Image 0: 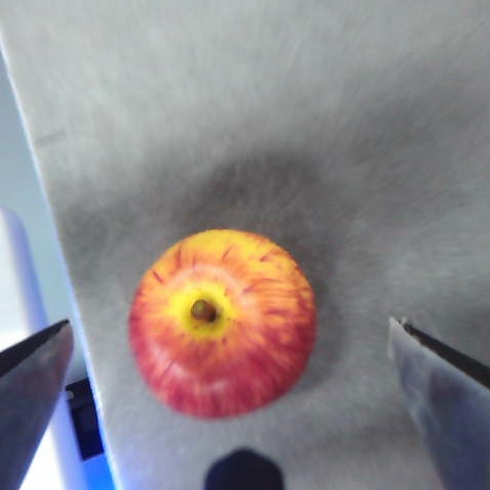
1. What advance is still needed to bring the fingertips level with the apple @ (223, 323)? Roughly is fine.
2 centimeters
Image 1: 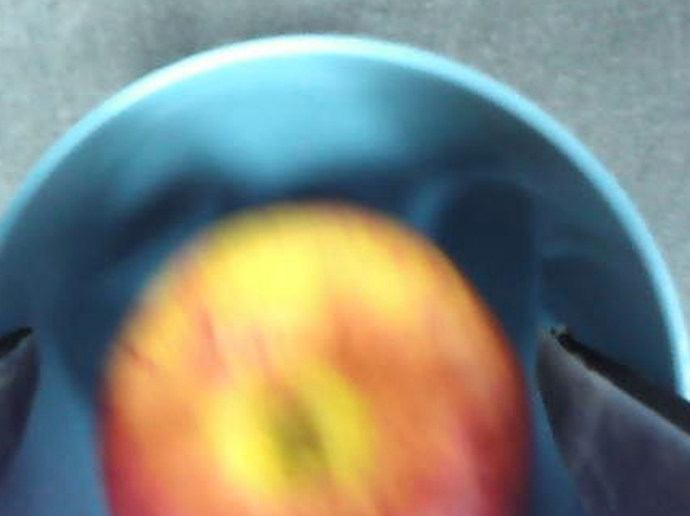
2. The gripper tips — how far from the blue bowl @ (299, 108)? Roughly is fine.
5 centimeters
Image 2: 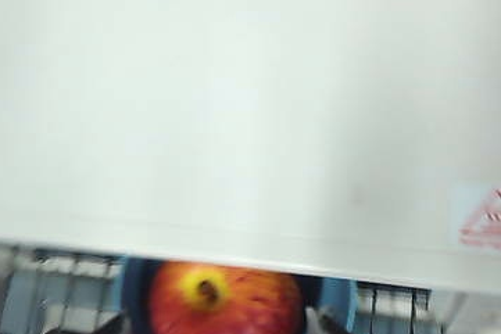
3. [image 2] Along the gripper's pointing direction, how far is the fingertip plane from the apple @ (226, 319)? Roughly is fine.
13 centimeters
